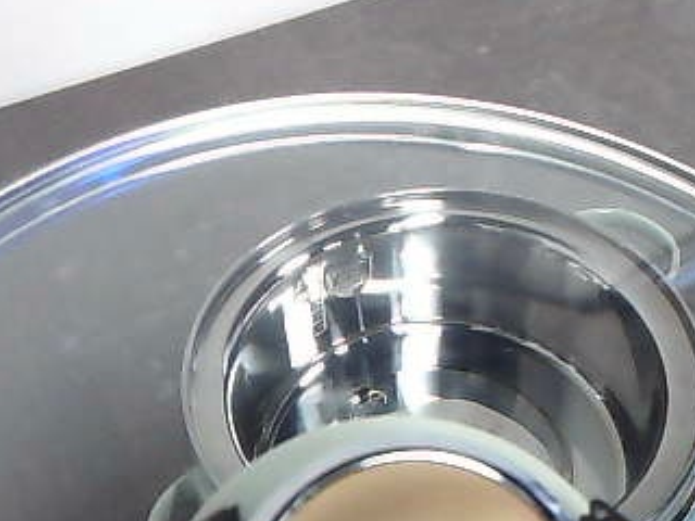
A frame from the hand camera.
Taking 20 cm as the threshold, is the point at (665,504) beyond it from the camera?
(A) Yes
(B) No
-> A
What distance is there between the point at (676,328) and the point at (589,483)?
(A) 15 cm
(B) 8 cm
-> B
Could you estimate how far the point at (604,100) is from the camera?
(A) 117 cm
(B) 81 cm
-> B
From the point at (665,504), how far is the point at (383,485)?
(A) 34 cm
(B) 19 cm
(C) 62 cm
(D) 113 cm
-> A
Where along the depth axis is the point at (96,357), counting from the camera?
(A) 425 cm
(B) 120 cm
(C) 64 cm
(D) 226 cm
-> C
